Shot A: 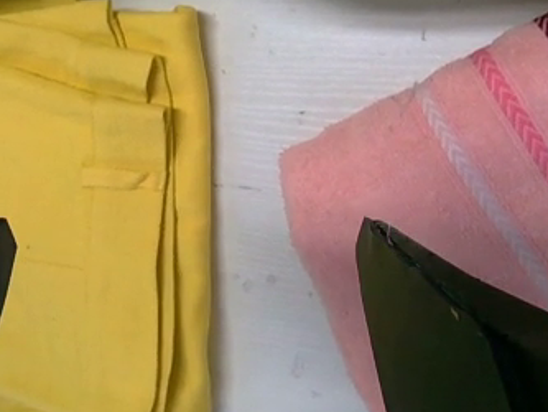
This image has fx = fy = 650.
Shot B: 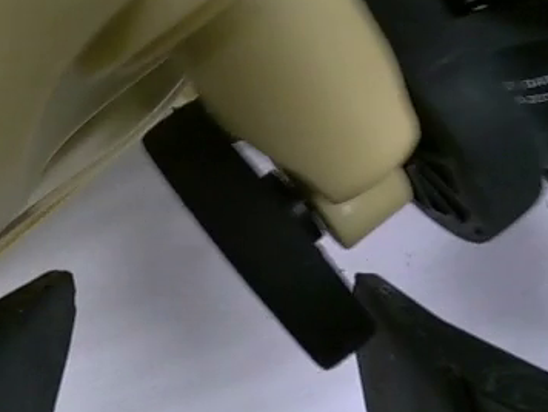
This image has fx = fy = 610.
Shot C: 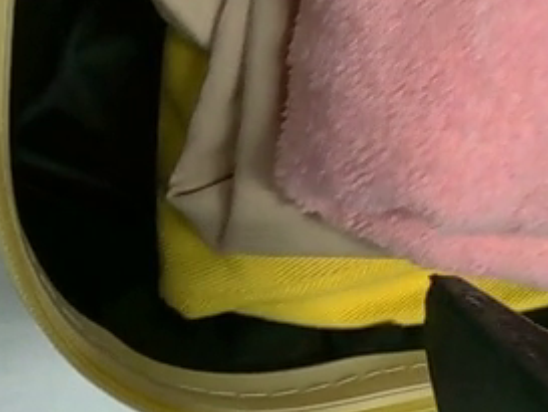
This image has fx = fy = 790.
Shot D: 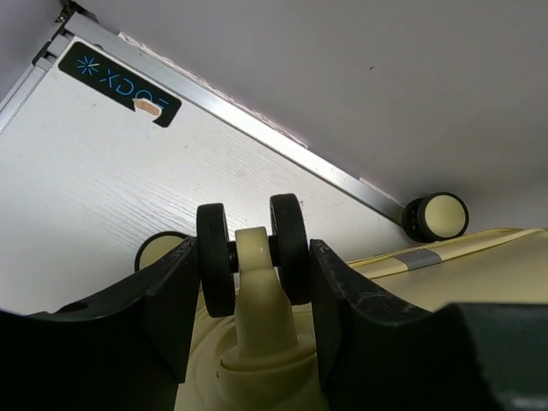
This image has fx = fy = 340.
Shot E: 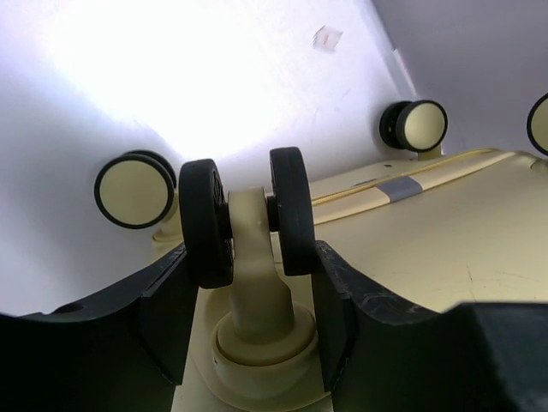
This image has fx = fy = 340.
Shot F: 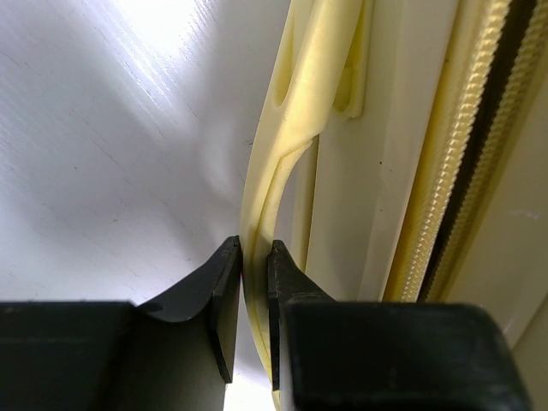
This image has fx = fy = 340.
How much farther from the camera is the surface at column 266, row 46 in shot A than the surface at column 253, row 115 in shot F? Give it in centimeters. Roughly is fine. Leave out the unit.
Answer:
15
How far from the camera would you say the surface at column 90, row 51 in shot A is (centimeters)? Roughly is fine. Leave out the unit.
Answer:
32
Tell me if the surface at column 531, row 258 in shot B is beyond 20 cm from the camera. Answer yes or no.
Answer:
yes
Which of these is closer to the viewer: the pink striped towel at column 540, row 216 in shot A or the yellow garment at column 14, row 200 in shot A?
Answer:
pink striped towel
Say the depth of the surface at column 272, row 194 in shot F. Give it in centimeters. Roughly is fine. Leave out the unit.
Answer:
12
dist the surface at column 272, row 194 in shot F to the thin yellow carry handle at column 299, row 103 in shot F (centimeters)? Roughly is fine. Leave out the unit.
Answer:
3
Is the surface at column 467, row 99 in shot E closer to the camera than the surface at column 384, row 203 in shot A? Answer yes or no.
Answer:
no
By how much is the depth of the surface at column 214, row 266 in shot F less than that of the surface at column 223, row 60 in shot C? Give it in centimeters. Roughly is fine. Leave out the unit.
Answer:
8
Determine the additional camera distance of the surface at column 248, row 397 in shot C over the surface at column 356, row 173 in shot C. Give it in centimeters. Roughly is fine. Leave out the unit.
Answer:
5
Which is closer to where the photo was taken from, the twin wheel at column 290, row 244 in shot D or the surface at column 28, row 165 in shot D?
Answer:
twin wheel at column 290, row 244 in shot D
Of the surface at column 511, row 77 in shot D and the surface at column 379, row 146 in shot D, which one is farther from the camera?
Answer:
surface at column 379, row 146 in shot D
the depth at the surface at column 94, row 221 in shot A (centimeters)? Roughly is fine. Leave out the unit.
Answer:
34
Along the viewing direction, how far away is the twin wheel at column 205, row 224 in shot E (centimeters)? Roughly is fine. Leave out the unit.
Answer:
12
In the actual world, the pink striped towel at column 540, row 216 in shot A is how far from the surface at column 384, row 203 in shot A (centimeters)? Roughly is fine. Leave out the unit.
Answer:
6
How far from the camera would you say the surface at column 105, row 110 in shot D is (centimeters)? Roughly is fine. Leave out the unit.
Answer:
31
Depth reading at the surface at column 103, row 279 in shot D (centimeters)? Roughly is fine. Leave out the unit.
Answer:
29
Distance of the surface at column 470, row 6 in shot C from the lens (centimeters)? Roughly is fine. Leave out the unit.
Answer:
16
